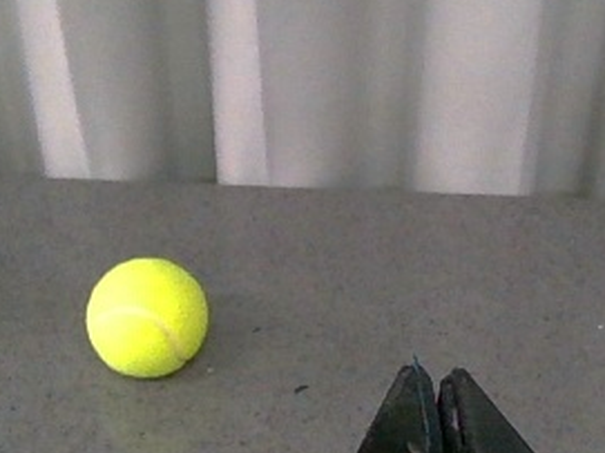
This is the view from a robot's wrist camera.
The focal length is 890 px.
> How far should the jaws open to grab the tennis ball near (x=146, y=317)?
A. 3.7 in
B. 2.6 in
B
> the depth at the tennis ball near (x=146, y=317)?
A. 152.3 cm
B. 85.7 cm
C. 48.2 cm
C
